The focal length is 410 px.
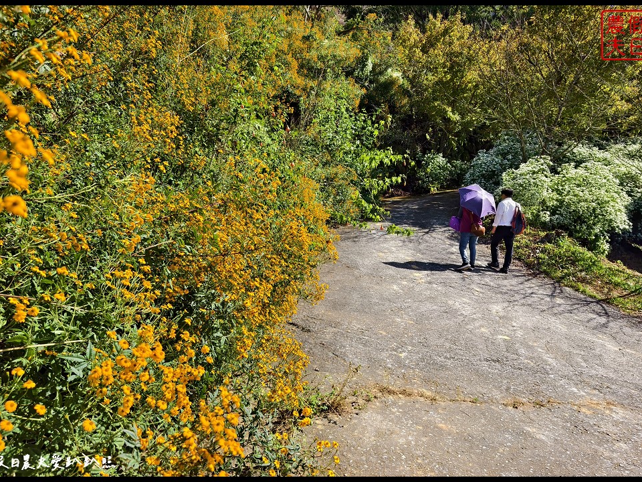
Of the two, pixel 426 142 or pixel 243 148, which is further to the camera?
pixel 426 142

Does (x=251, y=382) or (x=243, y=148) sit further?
(x=243, y=148)

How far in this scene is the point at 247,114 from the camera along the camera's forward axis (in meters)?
5.63

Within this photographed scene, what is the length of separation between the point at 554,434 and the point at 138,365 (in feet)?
10.2

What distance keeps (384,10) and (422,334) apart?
76.7ft

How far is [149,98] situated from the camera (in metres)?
4.31

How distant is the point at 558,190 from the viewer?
10849 mm

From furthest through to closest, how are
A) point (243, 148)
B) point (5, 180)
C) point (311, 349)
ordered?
1. point (243, 148)
2. point (311, 349)
3. point (5, 180)

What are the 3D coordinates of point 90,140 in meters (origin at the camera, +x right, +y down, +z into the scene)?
(-1.81, -0.79, 3.21)

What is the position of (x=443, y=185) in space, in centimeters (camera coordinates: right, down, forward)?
(486, -220, 1628)

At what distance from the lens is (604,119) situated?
41.9 feet

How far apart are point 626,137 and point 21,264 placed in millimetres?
17569

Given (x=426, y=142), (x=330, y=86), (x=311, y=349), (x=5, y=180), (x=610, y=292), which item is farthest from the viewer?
(x=426, y=142)

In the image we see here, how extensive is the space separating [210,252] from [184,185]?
5.18 feet

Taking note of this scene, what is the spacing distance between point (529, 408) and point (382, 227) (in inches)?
240

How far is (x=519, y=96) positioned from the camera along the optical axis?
13.1 m

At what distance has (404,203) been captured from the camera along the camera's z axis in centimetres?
1363

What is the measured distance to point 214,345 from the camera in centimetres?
259

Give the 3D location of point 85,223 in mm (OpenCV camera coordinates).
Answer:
(-1319, -96, 2287)

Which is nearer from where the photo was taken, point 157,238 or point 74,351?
point 74,351

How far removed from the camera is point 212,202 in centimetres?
372

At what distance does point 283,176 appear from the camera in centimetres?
573

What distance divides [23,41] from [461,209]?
688cm
